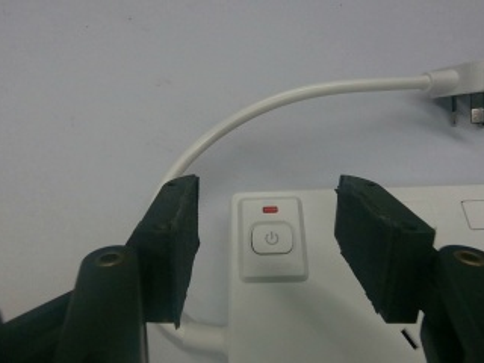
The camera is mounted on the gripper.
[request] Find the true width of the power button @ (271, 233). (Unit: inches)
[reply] 0.7 in
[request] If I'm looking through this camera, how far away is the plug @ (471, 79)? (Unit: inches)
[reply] 6.9 in
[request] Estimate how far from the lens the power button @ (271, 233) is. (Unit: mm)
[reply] 146 mm
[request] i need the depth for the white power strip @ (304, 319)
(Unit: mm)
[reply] 132 mm
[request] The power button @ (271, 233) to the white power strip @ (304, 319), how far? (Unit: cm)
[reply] 3.7 cm
